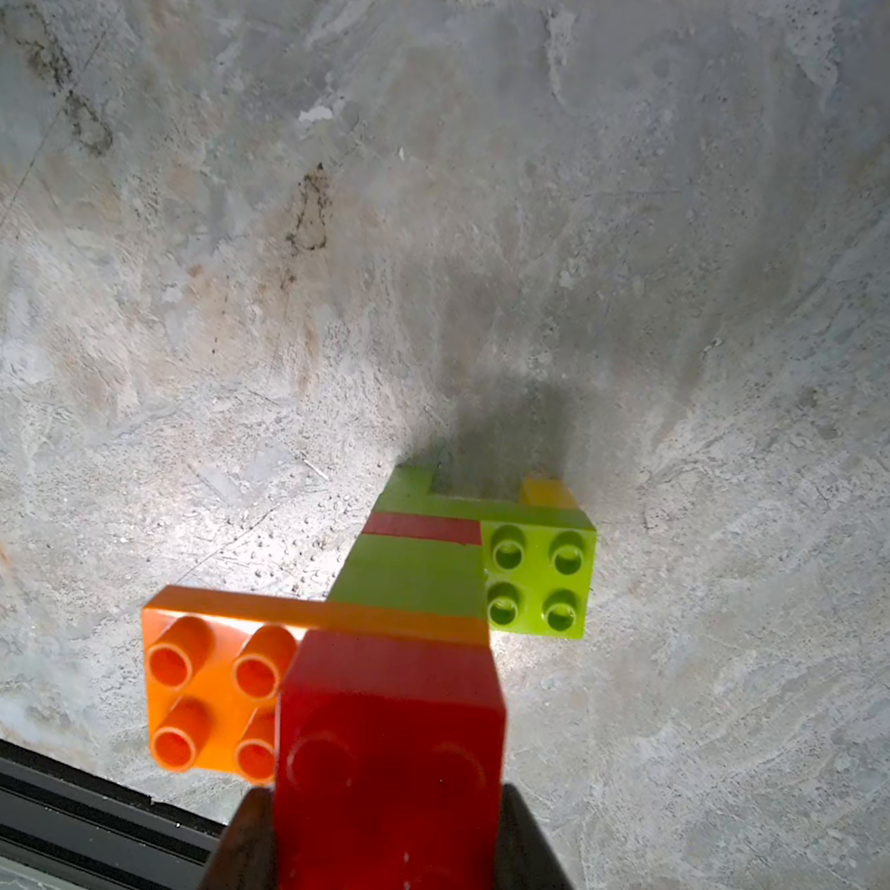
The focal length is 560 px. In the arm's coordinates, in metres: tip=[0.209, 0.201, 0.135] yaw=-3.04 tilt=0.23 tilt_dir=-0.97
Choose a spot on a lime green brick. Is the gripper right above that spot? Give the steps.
Lime green brick: at (398, 573)
Going straight down, the gripper lands at: (375, 818)
Offset right in the picture: about 0.000 m
Offset up in the picture: about 0.022 m
Picture right, in the arm's axes = (cos(yaw), sin(yaw)) = (cos(-3.04), sin(-3.04)) = (-0.995, -0.101)
Picture up, in the arm's axes = (-sin(yaw), cos(yaw)) = (0.101, -0.995)
Move = offset right * picture right + offset up * picture up = 0.000 * (-0.995, -0.101) + 0.022 * (0.101, -0.995) = (0.002, -0.022) m
Goal = tip + move = (0.209, 0.201) + (0.002, -0.022) = (0.211, 0.179) m
Distance to move = sqrt(0.002^2 + (-0.022)^2) = 0.022 m
Lined up (within 0.02 m)? 0.022 >= 0.02, so no
